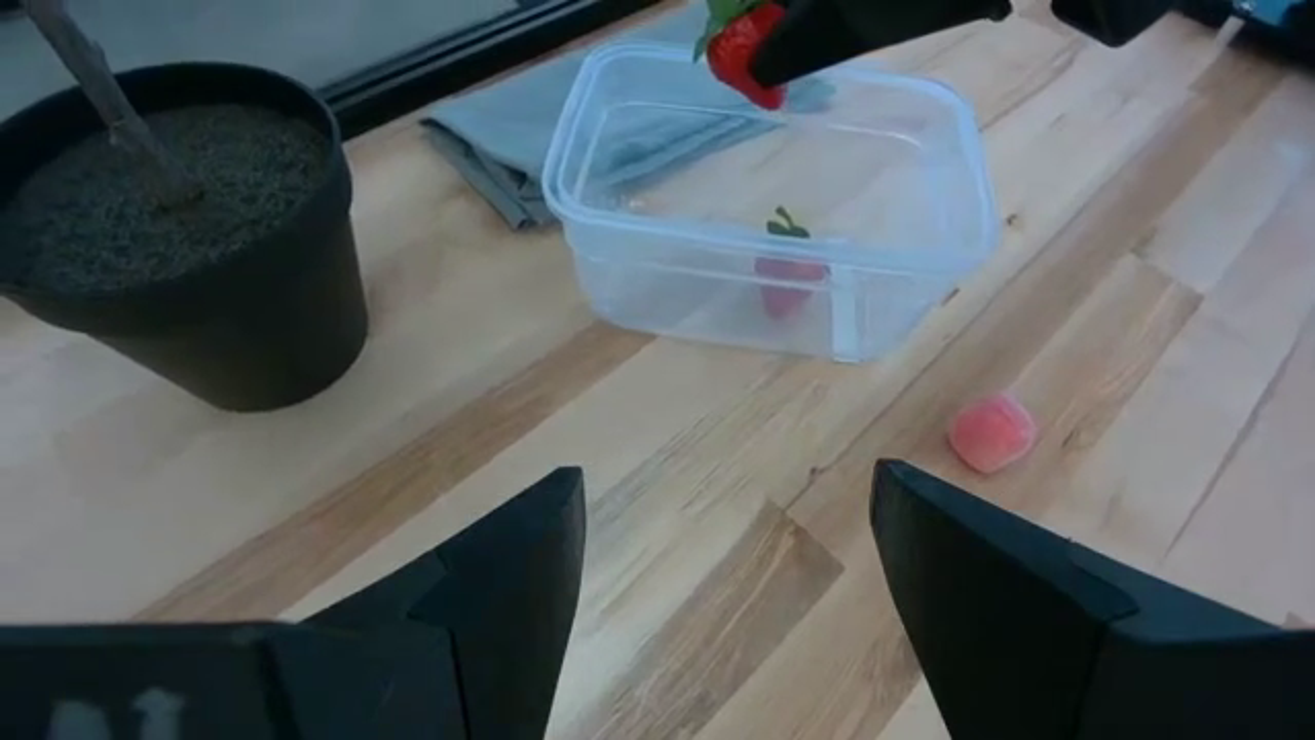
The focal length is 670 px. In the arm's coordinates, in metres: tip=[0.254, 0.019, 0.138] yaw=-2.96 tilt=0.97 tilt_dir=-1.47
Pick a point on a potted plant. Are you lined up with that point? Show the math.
Potted plant: at (179, 243)
Spot straight below the gripper: (646, 681)
Error right in the image ≈ -0.171 m
Error up in the image ≈ 0.123 m
Image right, in the arm's axes = (cos(yaw), sin(yaw)) = (cos(-2.96), sin(-2.96)) = (-0.984, -0.181)
Image up, in the arm's axes = (-sin(yaw), cos(yaw)) = (0.181, -0.984)
Move = error right × image right + error up × image up = -0.171 × (-0.984, -0.181) + 0.123 × (0.181, -0.984) = (0.191, -0.090) m
New position = tip + move = (0.254, 0.019) + (0.191, -0.090) = (0.445, -0.071) m
Distance to move = √(0.191² + (-0.090)²) = 0.211 m
Lined up (within 0.02 m)? 0.211 ≥ 0.02, so no
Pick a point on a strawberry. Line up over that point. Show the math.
Strawberry: at (724, 38)
Spot straight below the gripper: (646, 681)
Error right in the image ≈ 0.013 m
Error up in the image ≈ 0.184 m
Image right, in the arm's axes = (cos(yaw), sin(yaw)) = (cos(-2.96), sin(-2.96)) = (-0.984, -0.181)
Image up, in the arm's axes = (-sin(yaw), cos(yaw)) = (0.181, -0.984)
Move = error right × image right + error up × image up = 0.013 × (-0.984, -0.181) + 0.184 × (0.181, -0.984) = (0.021, -0.183) m
New position = tip + move = (0.254, 0.019) + (0.021, -0.183) = (0.275, -0.164) m
Distance to move = √(0.021² + (-0.183)²) = 0.184 m
Already lined up (within 0.02 m)? 0.184 ≥ 0.02, so no
